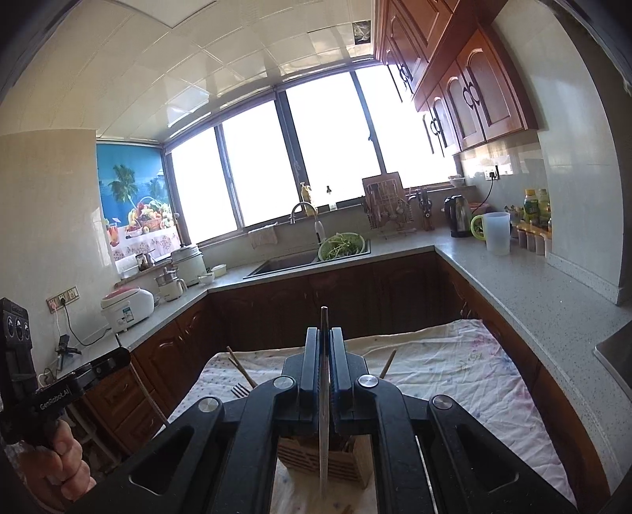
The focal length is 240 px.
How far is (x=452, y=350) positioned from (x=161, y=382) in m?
1.296

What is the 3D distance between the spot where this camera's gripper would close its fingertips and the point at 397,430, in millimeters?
80

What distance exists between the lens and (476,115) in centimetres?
71.4

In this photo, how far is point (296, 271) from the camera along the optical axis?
4.466ft

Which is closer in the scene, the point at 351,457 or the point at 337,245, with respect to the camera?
the point at 351,457

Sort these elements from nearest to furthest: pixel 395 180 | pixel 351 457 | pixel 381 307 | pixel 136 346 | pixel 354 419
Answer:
pixel 354 419 → pixel 351 457 → pixel 136 346 → pixel 381 307 → pixel 395 180

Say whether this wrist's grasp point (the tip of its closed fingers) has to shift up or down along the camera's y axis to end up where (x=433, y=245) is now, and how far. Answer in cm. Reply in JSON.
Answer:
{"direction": "up", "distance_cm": 17.2}

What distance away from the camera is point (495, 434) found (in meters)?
0.245

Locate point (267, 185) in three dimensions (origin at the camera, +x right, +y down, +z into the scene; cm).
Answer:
(-47.0, -75.3, 200.2)

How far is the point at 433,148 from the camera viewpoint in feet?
4.804

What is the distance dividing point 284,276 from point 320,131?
4.170ft

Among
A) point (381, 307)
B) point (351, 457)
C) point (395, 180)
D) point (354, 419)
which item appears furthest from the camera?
point (395, 180)

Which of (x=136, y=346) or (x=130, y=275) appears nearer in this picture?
(x=136, y=346)

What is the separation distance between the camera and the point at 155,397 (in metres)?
0.896

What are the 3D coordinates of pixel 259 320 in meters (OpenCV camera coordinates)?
(-0.391, 0.314, 1.499)

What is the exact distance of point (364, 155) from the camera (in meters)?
1.776

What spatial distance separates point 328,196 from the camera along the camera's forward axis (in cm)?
182.5

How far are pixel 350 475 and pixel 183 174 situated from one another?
8.732ft

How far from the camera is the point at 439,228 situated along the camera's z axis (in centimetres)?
147.5

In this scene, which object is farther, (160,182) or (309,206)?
(160,182)

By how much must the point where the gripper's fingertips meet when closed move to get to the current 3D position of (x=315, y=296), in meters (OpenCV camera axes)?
(-0.031, 0.104, 1.248)

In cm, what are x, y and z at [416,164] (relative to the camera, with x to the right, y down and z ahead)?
(76.4, -85.7, 170.9)

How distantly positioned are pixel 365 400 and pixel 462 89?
49.63 inches

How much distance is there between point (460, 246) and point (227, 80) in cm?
198.5

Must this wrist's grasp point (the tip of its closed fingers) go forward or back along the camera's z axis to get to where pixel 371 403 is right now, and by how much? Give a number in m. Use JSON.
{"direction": "back", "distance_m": 0.061}

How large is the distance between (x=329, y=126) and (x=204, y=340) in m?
1.862

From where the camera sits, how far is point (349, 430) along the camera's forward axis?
0.209 ft
